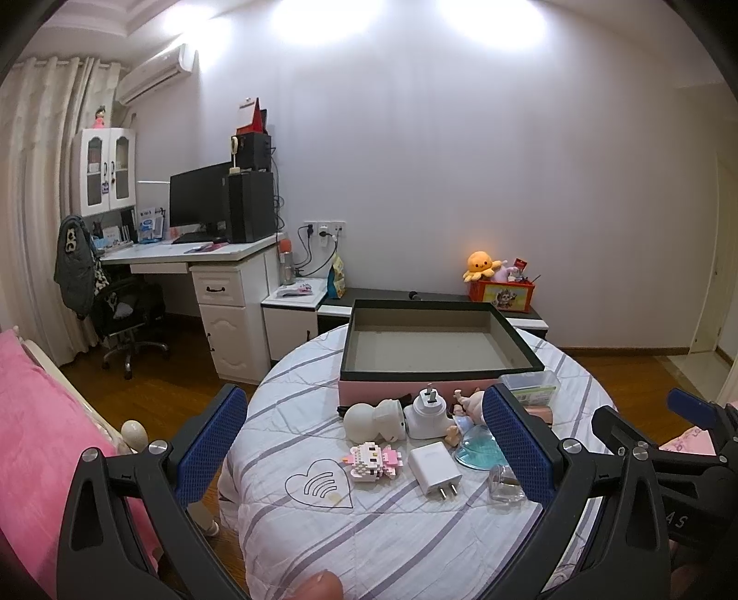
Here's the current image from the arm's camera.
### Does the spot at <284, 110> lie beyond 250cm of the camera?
Nope.

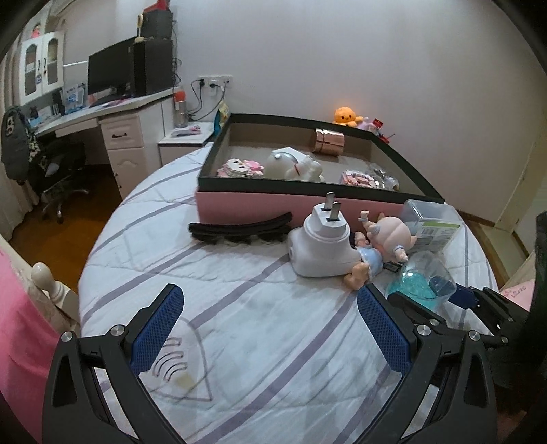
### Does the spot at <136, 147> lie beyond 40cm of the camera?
Yep.

